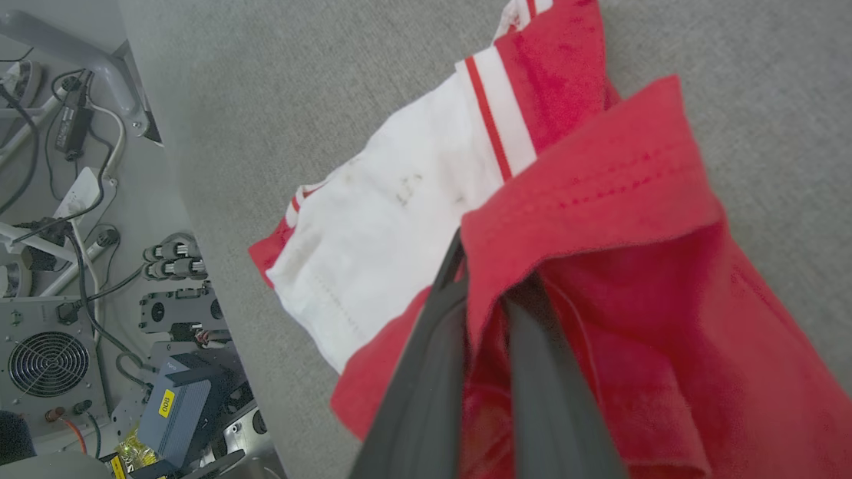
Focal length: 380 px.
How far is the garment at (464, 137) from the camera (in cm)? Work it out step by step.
Real size ≈ 17.4 cm
Opposite edges: (287, 311), (597, 8)
Size in the image = √((597 − 287)² + (311 − 8)²) = 433 px
Depth = focal length × real size ÷ size in the image = 380 × 17.4 ÷ 433 = 15.3 cm
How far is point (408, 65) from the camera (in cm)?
18.2
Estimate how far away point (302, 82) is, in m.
0.203
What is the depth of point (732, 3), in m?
0.146
